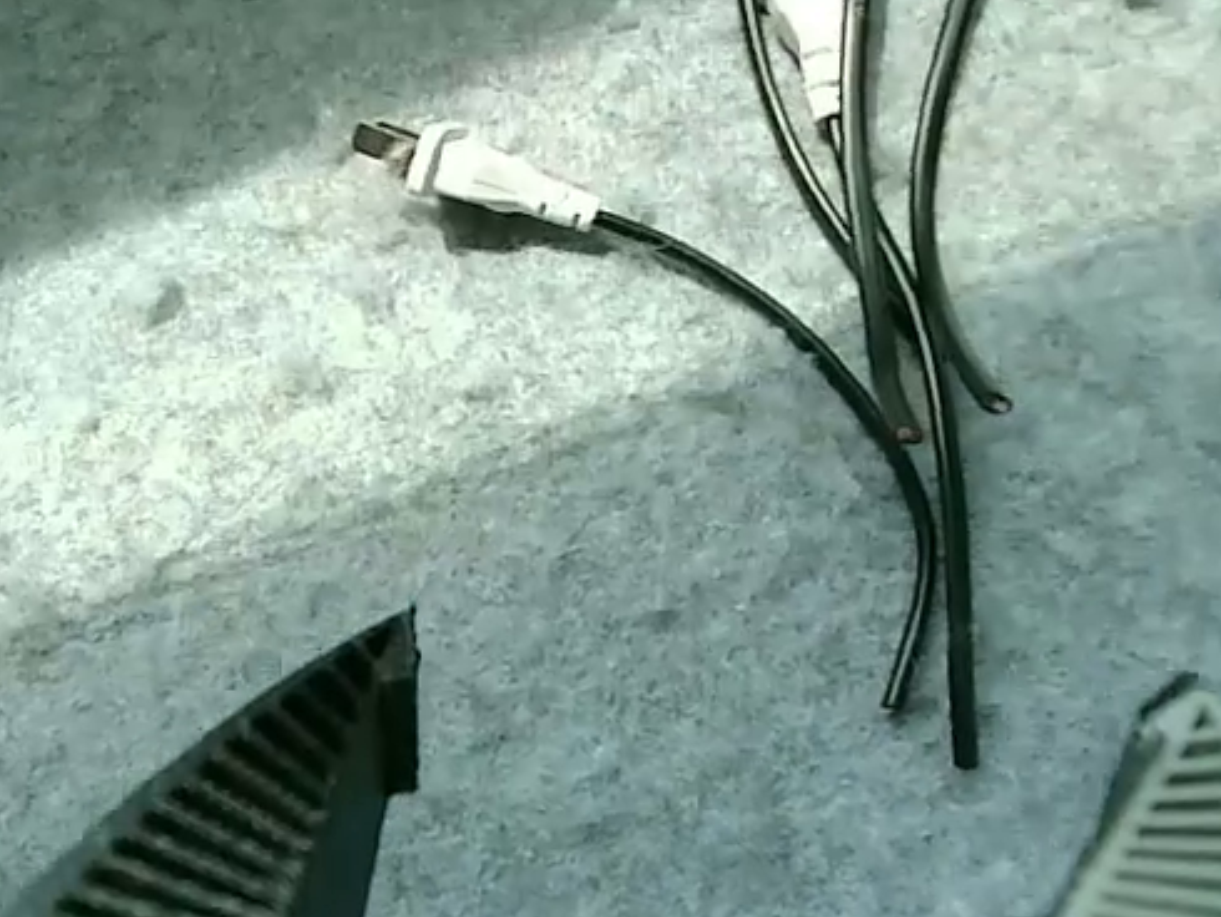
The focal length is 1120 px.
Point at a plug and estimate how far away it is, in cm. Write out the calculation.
Pixel: (444, 165)
Endpoints: (355, 142), (584, 190)
Size in pixels = sqrt((584 - 355)^2 + (190 - 142)^2) = 234 px
Physical size ≈ 5.0 cm
Distance = focal length * physical size / size in pixels = 1120 * 5.0 / 234 = 23.9 cm
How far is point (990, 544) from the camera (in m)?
0.209
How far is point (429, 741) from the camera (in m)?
0.215
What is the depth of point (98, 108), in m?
0.270
